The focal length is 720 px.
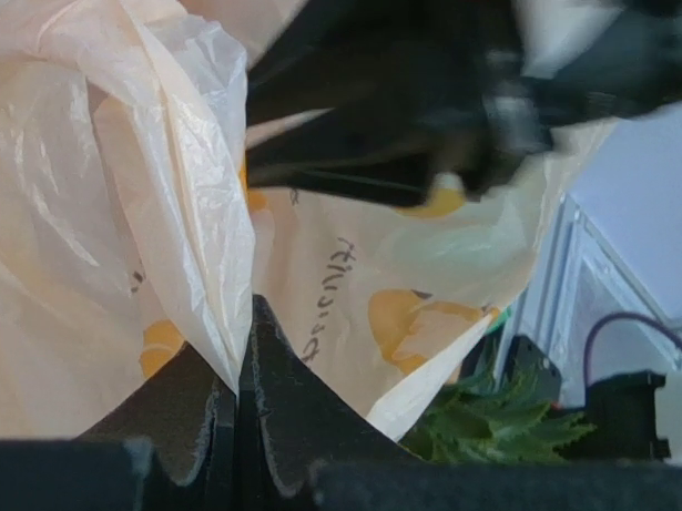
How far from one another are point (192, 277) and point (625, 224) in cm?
80.7

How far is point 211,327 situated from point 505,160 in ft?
0.357

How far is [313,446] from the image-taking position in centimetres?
8.0

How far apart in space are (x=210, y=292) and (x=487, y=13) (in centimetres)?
10.5

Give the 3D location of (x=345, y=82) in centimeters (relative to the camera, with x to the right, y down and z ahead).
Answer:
(0.1, -5.1, 21.0)

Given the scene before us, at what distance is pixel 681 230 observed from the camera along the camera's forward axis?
2.717 ft

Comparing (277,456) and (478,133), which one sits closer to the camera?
(277,456)

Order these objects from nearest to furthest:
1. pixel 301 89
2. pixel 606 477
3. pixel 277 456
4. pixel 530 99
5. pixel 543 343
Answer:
pixel 606 477 → pixel 277 456 → pixel 530 99 → pixel 301 89 → pixel 543 343

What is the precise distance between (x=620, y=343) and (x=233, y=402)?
77.5 cm

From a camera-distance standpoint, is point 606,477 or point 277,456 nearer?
point 606,477

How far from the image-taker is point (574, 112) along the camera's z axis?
192mm

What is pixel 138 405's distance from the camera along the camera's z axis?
8.9 centimetres

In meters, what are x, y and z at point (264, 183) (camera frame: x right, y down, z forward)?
(-0.026, -0.024, 0.236)

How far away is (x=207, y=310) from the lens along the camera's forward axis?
0.365 ft

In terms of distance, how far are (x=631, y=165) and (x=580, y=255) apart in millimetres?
106

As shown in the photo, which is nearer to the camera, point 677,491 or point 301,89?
point 677,491

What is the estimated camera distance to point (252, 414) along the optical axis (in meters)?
0.090

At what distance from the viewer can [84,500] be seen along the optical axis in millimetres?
32

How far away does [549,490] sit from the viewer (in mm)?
36

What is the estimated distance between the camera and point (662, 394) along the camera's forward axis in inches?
20.51

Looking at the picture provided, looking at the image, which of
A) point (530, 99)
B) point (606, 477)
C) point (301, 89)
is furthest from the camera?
point (301, 89)

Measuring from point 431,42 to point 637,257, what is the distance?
2.488 feet

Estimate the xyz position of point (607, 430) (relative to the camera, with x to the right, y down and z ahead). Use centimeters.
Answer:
(18.4, 12.3, 54.2)
